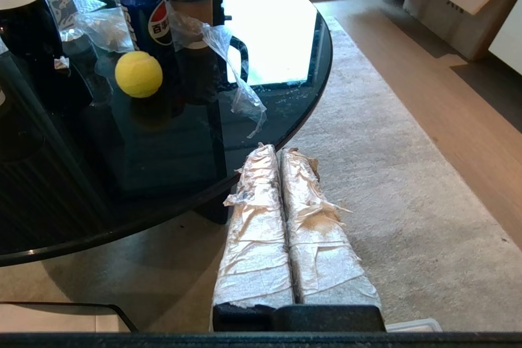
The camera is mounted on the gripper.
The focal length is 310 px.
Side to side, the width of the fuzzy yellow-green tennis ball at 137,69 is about 6.5 centimeters.
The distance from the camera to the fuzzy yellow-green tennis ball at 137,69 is 43.1 centimeters.
